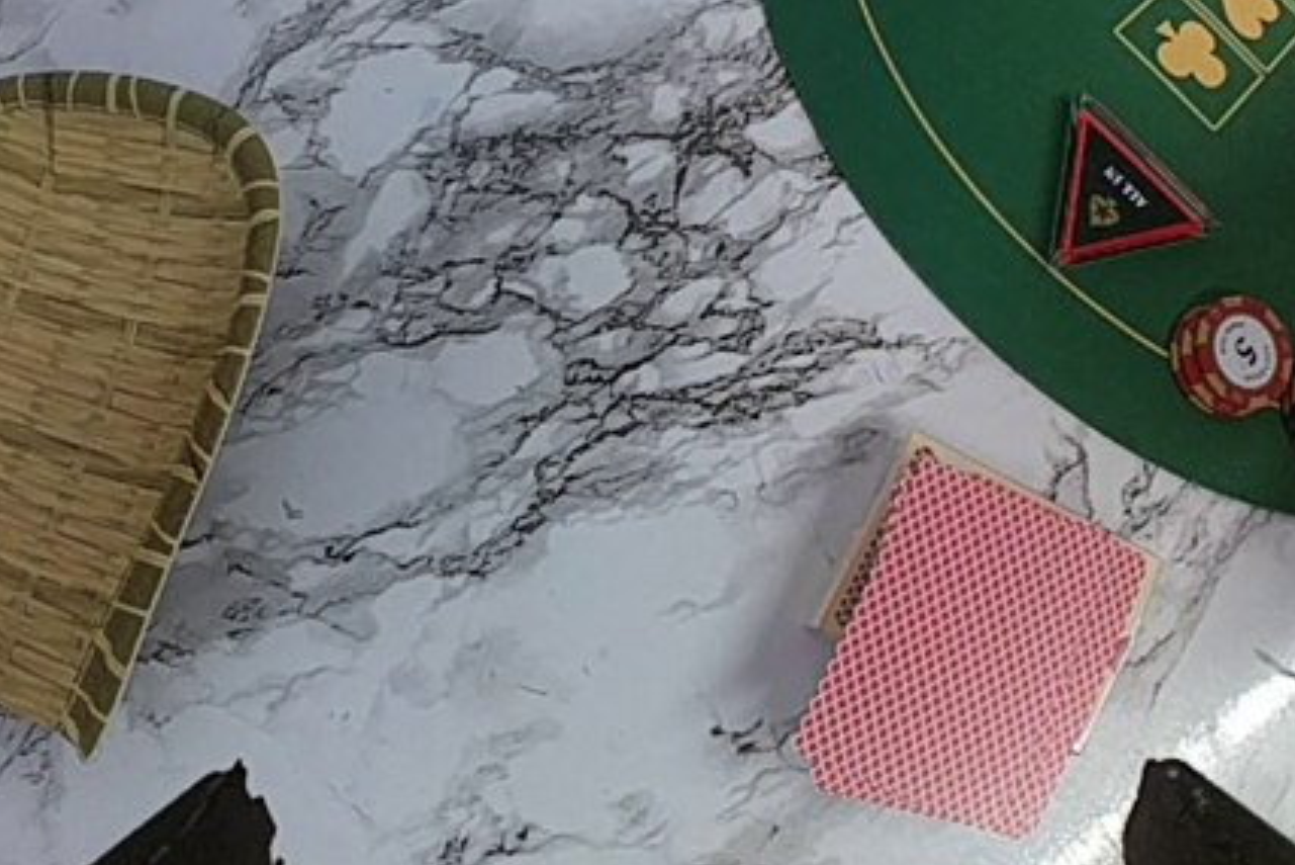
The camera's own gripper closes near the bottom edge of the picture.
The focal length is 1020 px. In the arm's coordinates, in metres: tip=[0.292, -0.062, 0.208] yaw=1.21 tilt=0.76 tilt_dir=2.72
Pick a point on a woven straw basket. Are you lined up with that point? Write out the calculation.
Woven straw basket: at (34, 380)
Going straight down, the gripper lands at: (660, 715)
Offset right in the image ≈ -0.213 m
Offset up in the image ≈ 0.097 m
Image right, in the arm's axes = (cos(yaw), sin(yaw)) = (cos(1.21), sin(1.21)) = (0.353, 0.936)
Image up, in the arm's axes = (-sin(yaw), cos(yaw)) = (-0.936, 0.353)
Move = offset right · image right + offset up · image up = -0.213 · (0.353, 0.936) + 0.097 · (-0.936, 0.353) = (-0.166, -0.165) m
New position = tip + move = (0.292, -0.062) + (-0.166, -0.165) = (0.126, -0.227) m
Distance to move = √((-0.166)² + (-0.165)²) = 0.234 m
Lined up (within 0.02 m)? 0.234 ≥ 0.02, so no
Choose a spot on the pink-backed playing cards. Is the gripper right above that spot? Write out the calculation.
Pink-backed playing cards: at (978, 641)
Going straight down, the gripper lands at: (660, 715)
Offset right in the image ≈ 0.085 m
Offset up in the image ≈ 0.018 m
Image right, in the arm's axes = (cos(yaw), sin(yaw)) = (cos(1.21), sin(1.21)) = (0.353, 0.936)
Image up, in the arm's axes = (-sin(yaw), cos(yaw)) = (-0.936, 0.353)
Move = offset right · image right + offset up · image up = 0.085 · (0.353, 0.936) + 0.018 · (-0.936, 0.353) = (0.013, 0.086) m
New position = tip + move = (0.292, -0.062) + (0.013, 0.086) = (0.305, 0.024) m
Distance to move = √(0.013² + 0.086²) = 0.087 m
Lined up (within 0.02 m)? 0.087 ≥ 0.02, so no
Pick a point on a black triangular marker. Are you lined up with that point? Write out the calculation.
Black triangular marker: at (1120, 183)
Going straight down, the gripper lands at: (660, 715)
Offset right in the image ≈ 0.163 m
Offset up in the image ≈ 0.171 m
Image right, in the arm's axes = (cos(yaw), sin(yaw)) = (cos(1.21), sin(1.21)) = (0.353, 0.936)
Image up, in the arm's axes = (-sin(yaw), cos(yaw)) = (-0.936, 0.353)
Move = offset right · image right + offset up · image up = 0.163 · (0.353, 0.936) + 0.171 · (-0.936, 0.353) = (-0.103, 0.213) m
New position = tip + move = (0.292, -0.062) + (-0.103, 0.213) = (0.189, 0.151) m
Distance to move = √((-0.103)² + 0.213²) = 0.237 m
Lined up (within 0.02 m)? 0.237 ≥ 0.02, so no
